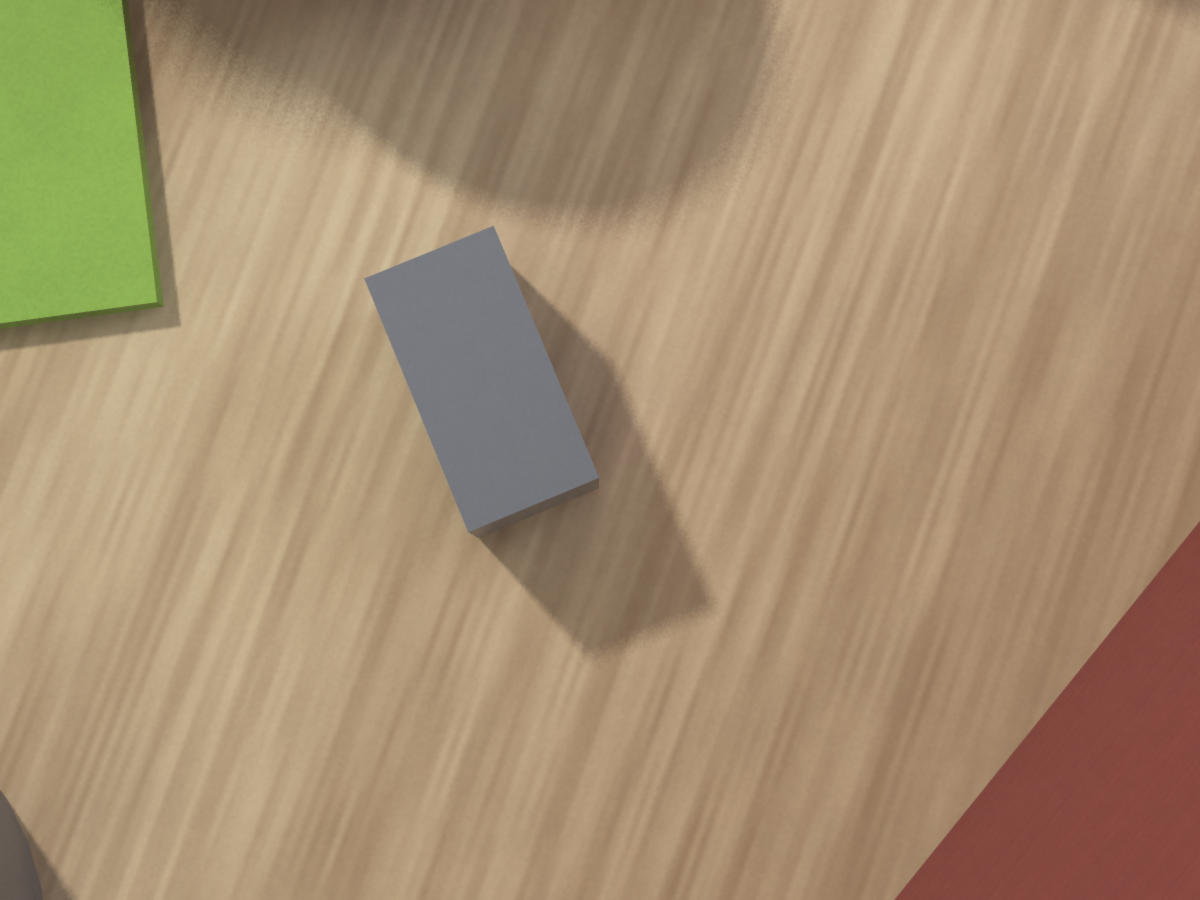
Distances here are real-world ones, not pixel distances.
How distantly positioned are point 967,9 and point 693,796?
5.36 inches

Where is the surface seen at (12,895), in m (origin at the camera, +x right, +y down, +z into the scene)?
(-0.088, 0.067, 0.266)

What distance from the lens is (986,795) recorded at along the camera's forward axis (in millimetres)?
277

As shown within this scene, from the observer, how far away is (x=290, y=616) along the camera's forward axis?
283 mm

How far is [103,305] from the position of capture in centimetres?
28.3

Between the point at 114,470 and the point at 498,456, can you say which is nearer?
the point at 498,456

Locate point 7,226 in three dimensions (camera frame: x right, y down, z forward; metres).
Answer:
(-0.095, -0.036, 0.284)

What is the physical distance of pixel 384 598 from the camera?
0.28 m

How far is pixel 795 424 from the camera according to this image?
28.6 centimetres

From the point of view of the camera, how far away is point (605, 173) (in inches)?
11.41

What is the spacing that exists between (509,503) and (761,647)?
51 millimetres

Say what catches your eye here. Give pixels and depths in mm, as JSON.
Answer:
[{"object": "block", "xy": [483, 383], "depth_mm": 263}]

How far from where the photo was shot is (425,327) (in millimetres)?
264

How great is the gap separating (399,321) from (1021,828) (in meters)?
0.12

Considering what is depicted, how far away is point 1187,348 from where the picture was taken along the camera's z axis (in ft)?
0.94

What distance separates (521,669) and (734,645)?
34 millimetres

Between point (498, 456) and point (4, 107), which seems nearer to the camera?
point (498, 456)

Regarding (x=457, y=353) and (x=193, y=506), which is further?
(x=193, y=506)
